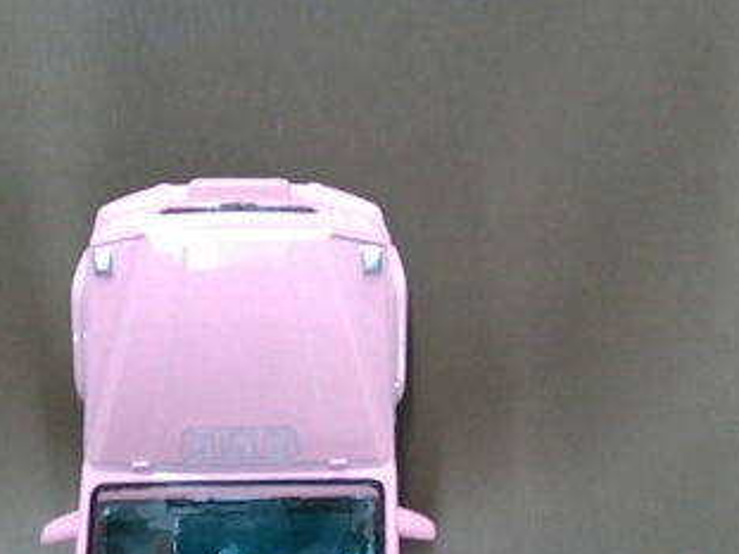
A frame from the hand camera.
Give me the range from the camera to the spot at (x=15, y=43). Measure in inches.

Approx. 5.9 inches

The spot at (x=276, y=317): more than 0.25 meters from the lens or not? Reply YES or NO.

NO

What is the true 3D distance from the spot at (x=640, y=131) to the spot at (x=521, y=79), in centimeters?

Approx. 2.3 centimeters

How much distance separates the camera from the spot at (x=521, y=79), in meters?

Approx. 0.159 meters

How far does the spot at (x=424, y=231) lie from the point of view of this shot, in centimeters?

Approx. 16.1 centimeters

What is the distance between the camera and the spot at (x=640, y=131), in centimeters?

Approx. 16.2 centimeters

